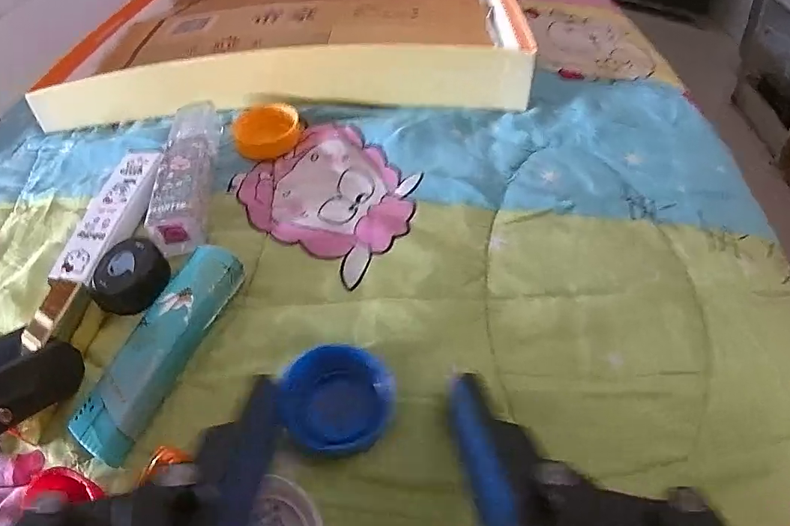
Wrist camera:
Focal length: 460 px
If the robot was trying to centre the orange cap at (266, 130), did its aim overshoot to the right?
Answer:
yes
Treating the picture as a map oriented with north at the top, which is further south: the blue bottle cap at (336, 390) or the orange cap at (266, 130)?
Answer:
the blue bottle cap
